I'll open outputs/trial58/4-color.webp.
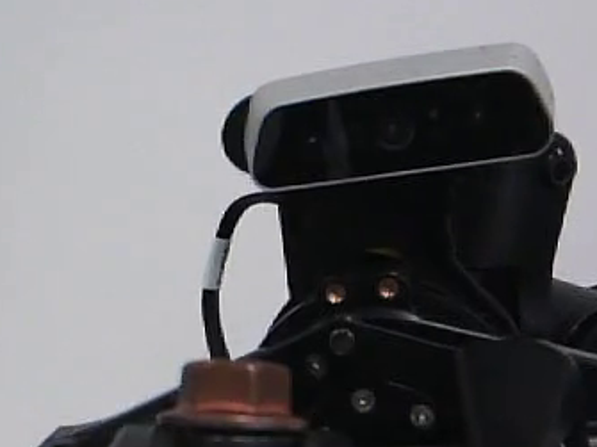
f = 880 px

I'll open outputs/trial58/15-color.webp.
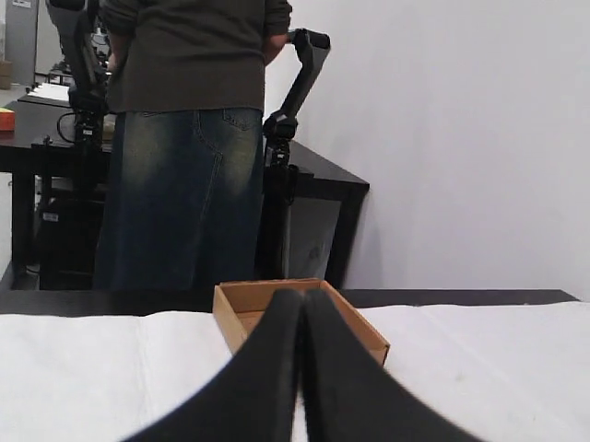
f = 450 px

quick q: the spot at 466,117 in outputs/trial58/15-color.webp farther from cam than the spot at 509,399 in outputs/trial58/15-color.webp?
yes

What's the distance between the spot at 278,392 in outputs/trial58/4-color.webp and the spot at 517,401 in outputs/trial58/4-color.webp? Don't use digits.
eight centimetres

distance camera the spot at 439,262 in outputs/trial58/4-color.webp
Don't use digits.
twenty-three centimetres

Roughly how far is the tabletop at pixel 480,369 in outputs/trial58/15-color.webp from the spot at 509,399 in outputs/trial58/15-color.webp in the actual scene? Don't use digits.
five centimetres

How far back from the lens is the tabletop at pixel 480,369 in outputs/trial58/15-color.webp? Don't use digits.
fifty-three centimetres

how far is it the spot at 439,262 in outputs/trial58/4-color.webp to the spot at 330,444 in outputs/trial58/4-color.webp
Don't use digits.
twelve centimetres

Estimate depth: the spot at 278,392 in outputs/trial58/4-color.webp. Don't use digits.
eleven centimetres

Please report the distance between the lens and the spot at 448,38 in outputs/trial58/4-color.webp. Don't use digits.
sixty-six centimetres

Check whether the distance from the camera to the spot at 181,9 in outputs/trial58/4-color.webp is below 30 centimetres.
no

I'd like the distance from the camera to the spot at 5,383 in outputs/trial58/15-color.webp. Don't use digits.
thirty-nine centimetres

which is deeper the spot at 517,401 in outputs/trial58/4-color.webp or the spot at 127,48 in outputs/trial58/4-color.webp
the spot at 127,48 in outputs/trial58/4-color.webp

